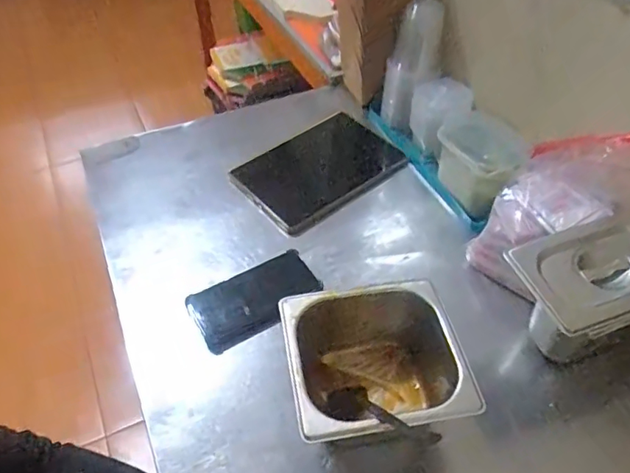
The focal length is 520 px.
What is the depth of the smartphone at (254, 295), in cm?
67.4
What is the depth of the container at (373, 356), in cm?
55.7
